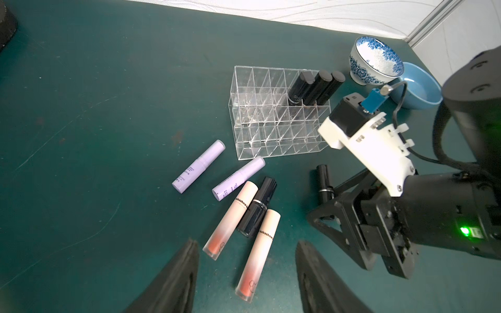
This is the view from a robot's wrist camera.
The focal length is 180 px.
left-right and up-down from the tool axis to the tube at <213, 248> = left 4 cm; down 8 cm
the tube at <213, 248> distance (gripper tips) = 11 cm
